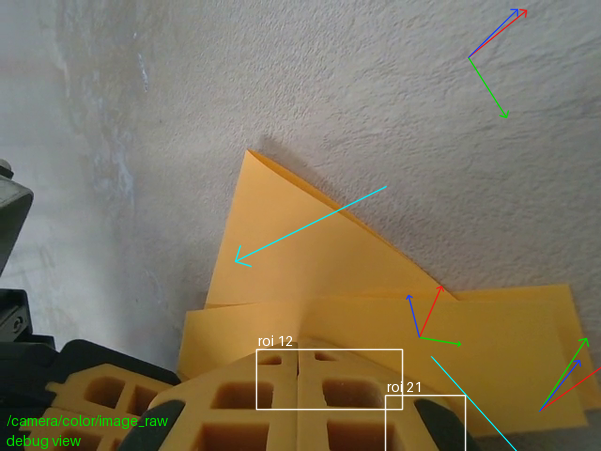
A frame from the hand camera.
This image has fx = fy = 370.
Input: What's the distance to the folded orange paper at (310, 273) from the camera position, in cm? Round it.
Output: 9
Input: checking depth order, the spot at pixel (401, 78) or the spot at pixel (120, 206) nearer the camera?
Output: spot at pixel (401, 78)
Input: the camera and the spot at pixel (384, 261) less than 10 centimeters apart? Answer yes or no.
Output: Yes.
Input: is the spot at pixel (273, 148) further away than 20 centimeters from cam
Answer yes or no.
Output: No.
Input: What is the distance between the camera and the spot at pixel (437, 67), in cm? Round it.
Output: 6
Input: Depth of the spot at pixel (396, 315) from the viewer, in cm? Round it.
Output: 7
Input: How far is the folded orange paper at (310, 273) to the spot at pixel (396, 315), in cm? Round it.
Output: 2
